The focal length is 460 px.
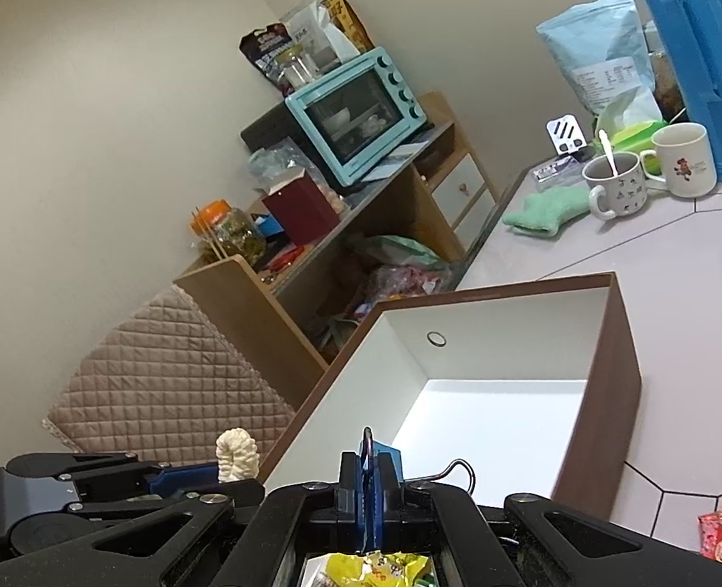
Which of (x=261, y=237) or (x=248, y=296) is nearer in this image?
(x=248, y=296)

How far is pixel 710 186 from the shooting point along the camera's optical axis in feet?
1.57

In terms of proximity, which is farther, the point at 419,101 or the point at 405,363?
the point at 419,101

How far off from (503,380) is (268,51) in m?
1.40

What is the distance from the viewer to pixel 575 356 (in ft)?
1.24

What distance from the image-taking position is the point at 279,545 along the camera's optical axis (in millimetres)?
68

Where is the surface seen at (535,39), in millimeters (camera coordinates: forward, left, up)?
(1099, -472, 721)

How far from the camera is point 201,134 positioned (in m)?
1.27

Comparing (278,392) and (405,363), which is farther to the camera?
(278,392)

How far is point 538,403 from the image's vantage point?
1.315 ft

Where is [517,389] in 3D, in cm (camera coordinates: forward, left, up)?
(43.1, -15.2, -9.1)

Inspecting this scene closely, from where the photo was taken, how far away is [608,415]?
10.50 inches

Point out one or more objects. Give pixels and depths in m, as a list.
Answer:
- blue binder clip [375, 482]: 0.104 m

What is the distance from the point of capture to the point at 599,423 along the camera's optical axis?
25.3 cm

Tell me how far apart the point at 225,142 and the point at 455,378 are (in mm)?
1116

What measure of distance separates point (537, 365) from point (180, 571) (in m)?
0.40

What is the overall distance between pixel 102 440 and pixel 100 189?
2.143ft

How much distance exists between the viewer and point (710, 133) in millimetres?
467
